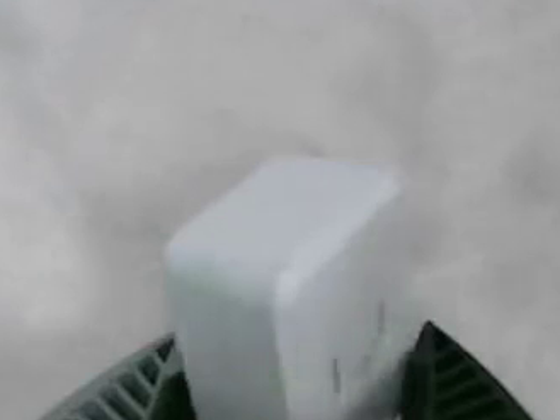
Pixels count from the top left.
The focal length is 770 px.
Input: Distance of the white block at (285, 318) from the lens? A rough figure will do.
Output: about 4 in
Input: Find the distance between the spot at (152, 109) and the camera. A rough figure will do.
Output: about 4 in
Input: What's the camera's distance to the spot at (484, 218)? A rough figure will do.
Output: about 4 in
